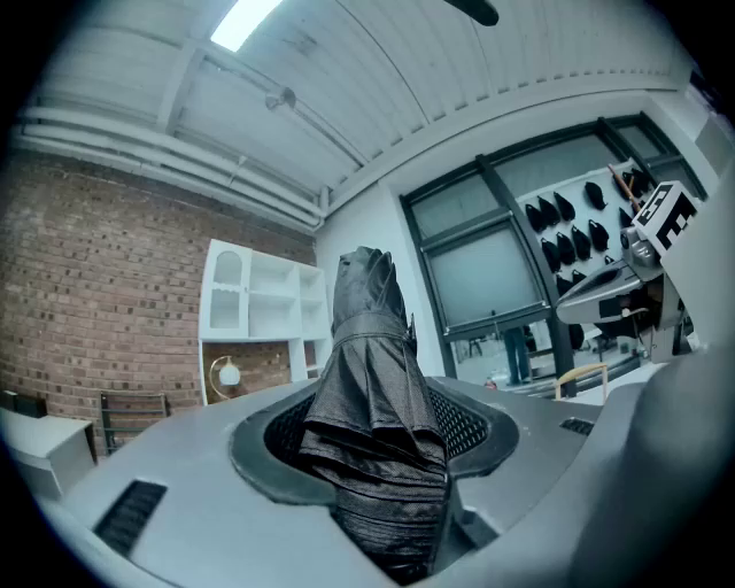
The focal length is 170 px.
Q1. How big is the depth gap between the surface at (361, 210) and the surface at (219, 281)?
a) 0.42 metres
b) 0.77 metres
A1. b)

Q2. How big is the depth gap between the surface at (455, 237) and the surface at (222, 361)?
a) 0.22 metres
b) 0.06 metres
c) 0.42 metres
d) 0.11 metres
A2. c)

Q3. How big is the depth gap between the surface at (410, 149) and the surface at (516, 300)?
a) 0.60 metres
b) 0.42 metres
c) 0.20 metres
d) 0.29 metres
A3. c)

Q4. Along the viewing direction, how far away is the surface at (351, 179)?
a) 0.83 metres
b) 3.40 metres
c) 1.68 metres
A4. c)

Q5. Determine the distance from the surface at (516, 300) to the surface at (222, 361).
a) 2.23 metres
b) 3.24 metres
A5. a)

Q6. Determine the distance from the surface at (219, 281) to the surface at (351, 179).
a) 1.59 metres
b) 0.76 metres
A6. a)

